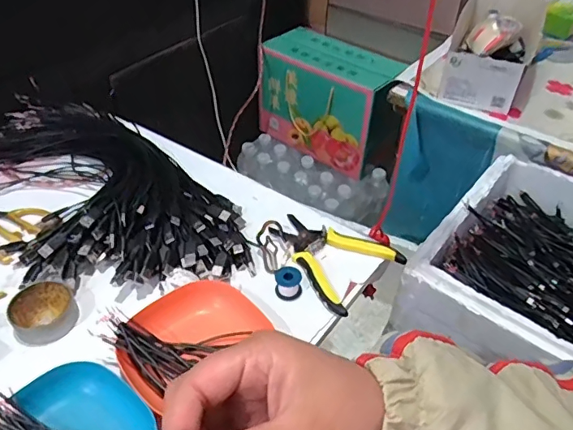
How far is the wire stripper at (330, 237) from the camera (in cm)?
60.5
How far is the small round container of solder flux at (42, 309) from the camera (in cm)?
53.0
